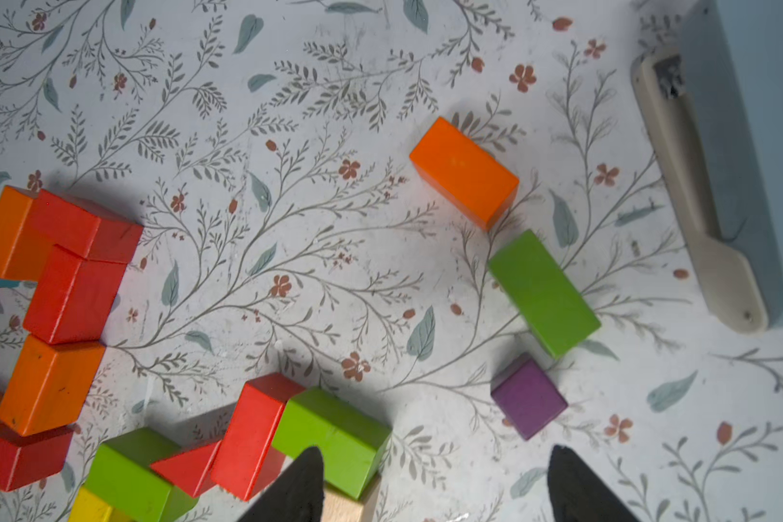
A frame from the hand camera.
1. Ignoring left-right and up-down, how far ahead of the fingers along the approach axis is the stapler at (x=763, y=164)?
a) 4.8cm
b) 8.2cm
b
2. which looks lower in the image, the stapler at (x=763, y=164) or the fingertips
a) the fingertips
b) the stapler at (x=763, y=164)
a
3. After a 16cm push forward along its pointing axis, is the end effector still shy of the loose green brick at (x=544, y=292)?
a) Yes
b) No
b
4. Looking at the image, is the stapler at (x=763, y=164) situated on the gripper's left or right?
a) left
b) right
b
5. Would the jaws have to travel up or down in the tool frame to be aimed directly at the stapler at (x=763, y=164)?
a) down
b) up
b
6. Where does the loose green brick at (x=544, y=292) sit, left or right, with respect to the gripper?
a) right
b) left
a
